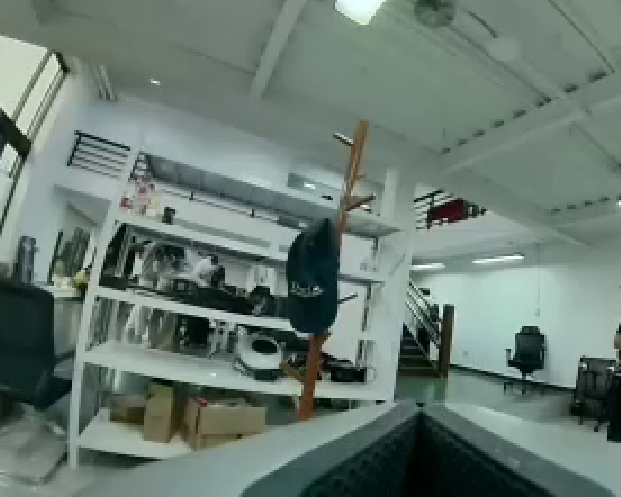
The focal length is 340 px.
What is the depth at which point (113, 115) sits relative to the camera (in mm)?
6072

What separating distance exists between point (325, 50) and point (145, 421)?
8.335 ft

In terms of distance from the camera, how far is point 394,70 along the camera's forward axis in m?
2.15

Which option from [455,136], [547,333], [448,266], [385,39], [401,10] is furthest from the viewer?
[448,266]

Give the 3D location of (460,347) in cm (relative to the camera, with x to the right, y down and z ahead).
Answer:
(254.1, 177.5, 537.1)

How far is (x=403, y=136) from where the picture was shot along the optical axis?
295.1 centimetres

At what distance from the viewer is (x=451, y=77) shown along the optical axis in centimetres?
202.3

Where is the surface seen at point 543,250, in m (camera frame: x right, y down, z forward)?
(3.534, 0.045, 4.368)

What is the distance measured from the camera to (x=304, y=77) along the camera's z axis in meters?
2.50

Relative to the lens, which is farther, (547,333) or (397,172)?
(547,333)

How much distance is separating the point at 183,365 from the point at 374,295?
1.50 m

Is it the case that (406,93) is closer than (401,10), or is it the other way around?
(401,10)

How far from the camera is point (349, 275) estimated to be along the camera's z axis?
2.38 metres

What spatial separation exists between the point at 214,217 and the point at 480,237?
4983 millimetres

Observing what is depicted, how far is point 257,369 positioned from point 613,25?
2845mm

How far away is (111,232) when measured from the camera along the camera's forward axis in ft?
5.94

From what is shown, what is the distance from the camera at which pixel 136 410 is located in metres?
1.97

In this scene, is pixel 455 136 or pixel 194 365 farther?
pixel 455 136

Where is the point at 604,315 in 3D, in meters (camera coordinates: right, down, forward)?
(3.888, 0.971, 3.404)

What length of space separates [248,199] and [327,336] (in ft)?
5.99

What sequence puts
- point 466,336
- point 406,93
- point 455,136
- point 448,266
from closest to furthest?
point 406,93 → point 455,136 → point 466,336 → point 448,266

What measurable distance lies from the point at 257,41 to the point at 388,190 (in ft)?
5.27

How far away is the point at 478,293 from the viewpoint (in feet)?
17.26
